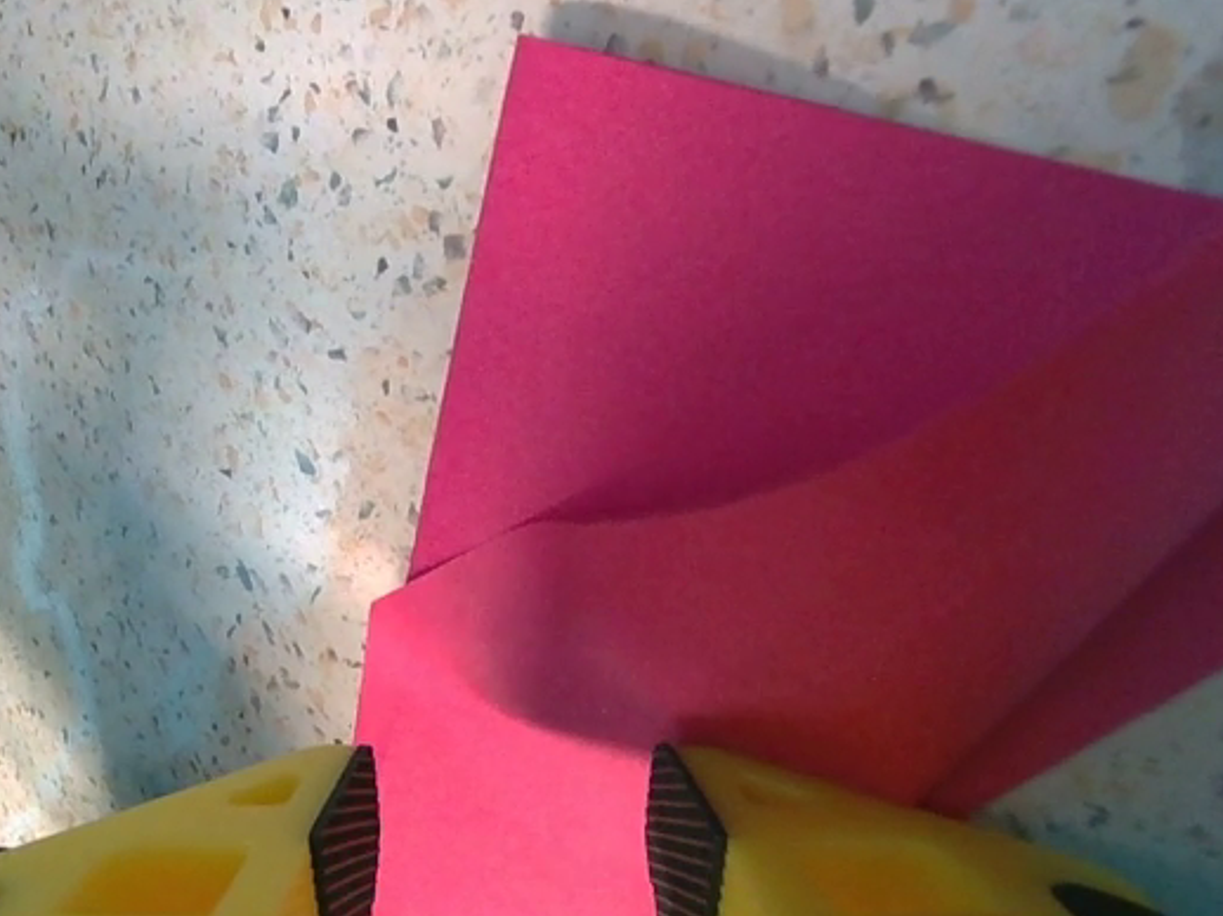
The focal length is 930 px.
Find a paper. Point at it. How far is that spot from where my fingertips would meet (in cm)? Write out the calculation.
Where the fingertips would meet: at (515, 791), depth: about 9.3 cm
Paper: at (836, 409), depth: about 7.3 cm
Forward = object depth - fingertip depth = 7.3 - 9.3 = -2.0 cm
Right of the fingertips: about 2.5 cm
Down from the fingertips: about -3.8 cm
Distance = sqrt(forward^2 + right^2 + down^2) = sqrt((-2.0)^2 + 2.5^2 + (-3.8)^2) = 5.0 cm
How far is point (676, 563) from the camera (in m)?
0.084
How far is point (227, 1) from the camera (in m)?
0.116
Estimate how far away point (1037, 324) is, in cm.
6.3
